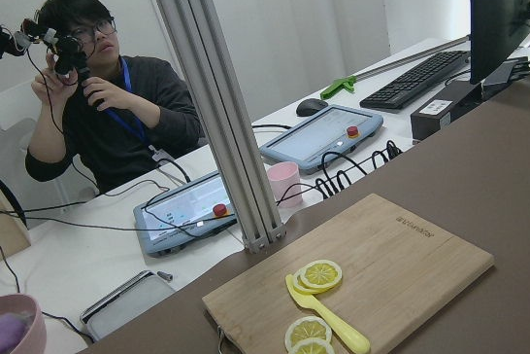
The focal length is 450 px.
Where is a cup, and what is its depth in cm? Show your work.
Position in the image: (283, 173)
Edges: (281, 163), (287, 206)
Span in the image = sqrt((287 - 281)**2 + (206 - 163)**2) = 43 px
Actual span ~ 9.7 cm
Depth = focal length * actual span / span in the image = 450 * 9.7 / 43 = 101.5 cm
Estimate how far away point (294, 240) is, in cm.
72.0
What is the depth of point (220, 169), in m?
0.654
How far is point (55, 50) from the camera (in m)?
1.086
